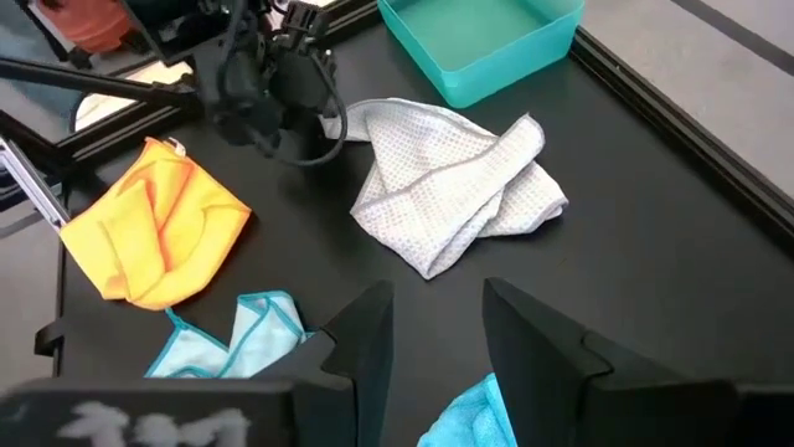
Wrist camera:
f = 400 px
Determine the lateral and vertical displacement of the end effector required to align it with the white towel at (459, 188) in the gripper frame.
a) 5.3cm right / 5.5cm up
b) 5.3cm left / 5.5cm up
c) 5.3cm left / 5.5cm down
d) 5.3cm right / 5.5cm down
d) 5.3cm right / 5.5cm down
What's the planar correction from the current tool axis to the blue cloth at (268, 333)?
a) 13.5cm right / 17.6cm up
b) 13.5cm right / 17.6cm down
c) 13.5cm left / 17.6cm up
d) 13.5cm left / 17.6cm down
d) 13.5cm left / 17.6cm down
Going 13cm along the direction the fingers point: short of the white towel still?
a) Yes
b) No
a) Yes
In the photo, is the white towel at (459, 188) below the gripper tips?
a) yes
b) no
b) no
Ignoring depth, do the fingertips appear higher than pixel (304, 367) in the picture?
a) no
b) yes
b) yes
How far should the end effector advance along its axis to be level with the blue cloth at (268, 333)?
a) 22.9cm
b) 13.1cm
a) 22.9cm
